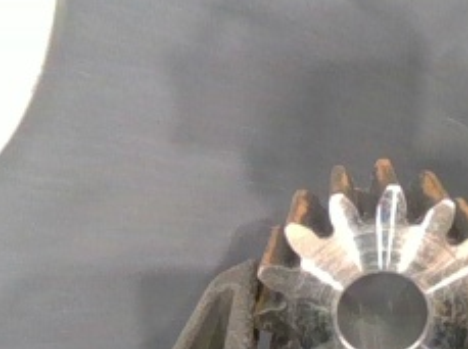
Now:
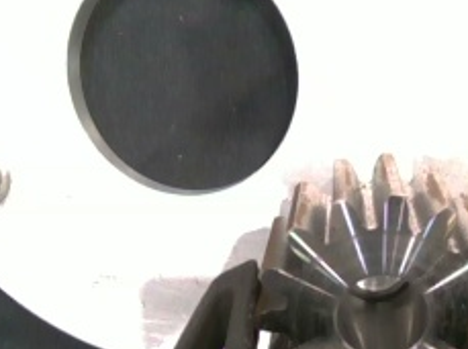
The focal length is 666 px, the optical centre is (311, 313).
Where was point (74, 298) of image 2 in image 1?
out of view
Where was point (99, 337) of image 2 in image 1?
out of view
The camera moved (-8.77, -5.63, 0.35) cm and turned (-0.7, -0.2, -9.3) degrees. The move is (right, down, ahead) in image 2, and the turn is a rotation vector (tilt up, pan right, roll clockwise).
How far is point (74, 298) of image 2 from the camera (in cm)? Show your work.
Match in image 1: out of view, so can't triangulate
Depth by eye ~ 16.4 cm
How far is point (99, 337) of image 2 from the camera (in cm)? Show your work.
Match in image 1: out of view, so can't triangulate
Depth by eye ~ 16.7 cm
